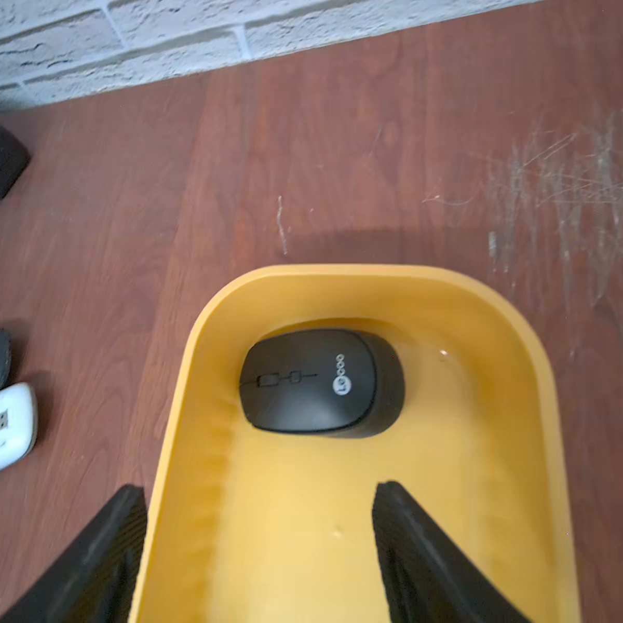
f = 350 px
- Before I go further, how long is the black mouse located at (319, 383)?
A) 27.8 cm
B) 47.1 cm
C) 9.6 cm
D) 16.4 cm
- C) 9.6 cm
- Given the black mouse located at (319, 383) and the yellow storage box located at (535, 346), return the one farther from the camera.
A) the black mouse
B) the yellow storage box
- A) the black mouse
- Tell me the distance between the yellow storage box located at (535, 346) and the black mouse located at (319, 383).
A) 4.6 cm
B) 20.8 cm
C) 9.8 cm
- C) 9.8 cm
